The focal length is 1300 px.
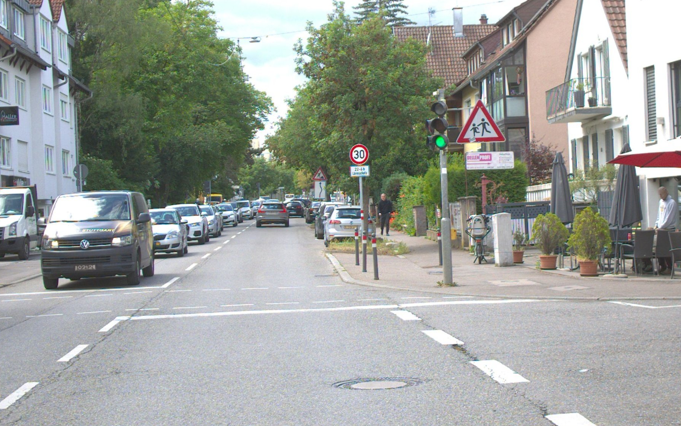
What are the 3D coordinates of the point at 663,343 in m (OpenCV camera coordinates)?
(3.29, 1.32, 13.21)

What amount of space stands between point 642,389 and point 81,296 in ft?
50.8

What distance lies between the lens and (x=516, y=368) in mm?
11608

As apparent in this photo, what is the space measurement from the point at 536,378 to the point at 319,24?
3077cm

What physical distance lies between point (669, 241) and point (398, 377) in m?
16.3

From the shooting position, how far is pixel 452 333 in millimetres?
15149

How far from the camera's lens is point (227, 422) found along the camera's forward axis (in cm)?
913

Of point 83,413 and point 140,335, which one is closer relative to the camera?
point 83,413

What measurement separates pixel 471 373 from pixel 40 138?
4617 cm

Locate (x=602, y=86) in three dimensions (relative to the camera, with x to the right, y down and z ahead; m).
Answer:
(8.02, -3.85, 39.78)

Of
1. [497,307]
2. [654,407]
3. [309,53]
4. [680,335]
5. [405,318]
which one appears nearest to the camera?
[654,407]

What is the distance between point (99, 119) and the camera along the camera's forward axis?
238 ft

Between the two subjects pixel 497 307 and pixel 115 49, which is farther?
pixel 115 49

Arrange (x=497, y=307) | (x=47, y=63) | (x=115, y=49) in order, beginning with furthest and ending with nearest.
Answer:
1. (x=115, y=49)
2. (x=47, y=63)
3. (x=497, y=307)

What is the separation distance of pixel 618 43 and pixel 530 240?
12292 mm

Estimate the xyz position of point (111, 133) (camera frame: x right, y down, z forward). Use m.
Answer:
(-13.10, -4.55, 74.47)

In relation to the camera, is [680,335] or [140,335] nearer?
[680,335]

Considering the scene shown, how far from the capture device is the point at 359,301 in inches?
815

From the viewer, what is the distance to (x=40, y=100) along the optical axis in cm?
5562

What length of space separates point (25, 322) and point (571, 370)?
9.71m

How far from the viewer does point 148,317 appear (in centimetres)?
1850

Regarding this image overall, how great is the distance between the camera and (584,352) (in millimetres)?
12716

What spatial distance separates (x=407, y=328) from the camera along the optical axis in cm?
1579
